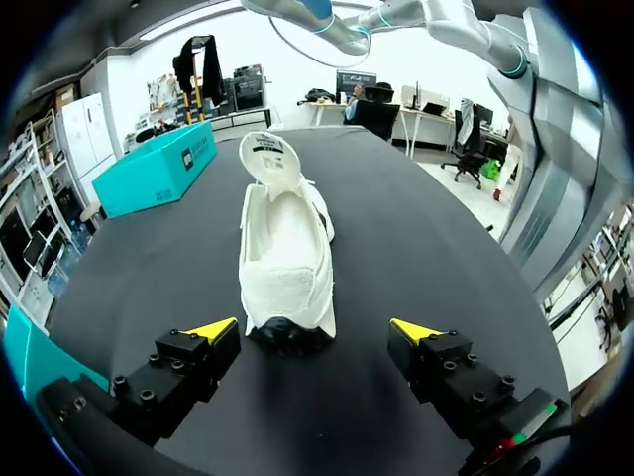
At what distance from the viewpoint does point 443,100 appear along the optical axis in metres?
2.46

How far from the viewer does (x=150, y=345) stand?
174mm

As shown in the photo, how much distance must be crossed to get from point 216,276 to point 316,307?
0.573 ft

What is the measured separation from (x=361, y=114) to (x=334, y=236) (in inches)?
75.14

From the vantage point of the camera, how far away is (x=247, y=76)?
1.88 m

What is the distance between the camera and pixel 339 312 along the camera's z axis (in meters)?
0.22

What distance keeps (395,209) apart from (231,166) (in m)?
0.47

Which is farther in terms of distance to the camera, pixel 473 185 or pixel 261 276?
pixel 473 185

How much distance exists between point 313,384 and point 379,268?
16.7cm

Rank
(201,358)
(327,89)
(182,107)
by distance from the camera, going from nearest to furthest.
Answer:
(201,358), (182,107), (327,89)

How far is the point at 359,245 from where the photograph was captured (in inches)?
11.80

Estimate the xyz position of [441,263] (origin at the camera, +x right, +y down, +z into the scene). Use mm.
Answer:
(186, 30, 269)

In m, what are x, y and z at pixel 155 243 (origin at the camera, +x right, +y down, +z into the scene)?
(-0.303, 0.001, 0.311)

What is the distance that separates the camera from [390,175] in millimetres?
483

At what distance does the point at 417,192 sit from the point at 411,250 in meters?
0.20

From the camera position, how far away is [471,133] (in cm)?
177.9

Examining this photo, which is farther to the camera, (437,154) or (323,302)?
(437,154)

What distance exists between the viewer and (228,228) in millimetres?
335

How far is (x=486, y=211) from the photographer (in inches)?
68.76

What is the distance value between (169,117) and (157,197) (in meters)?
3.21

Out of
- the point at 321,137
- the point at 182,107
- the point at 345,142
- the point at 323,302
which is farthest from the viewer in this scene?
the point at 182,107

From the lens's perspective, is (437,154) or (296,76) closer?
(296,76)

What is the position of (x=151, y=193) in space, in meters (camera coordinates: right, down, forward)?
(-0.403, -0.121, 0.387)
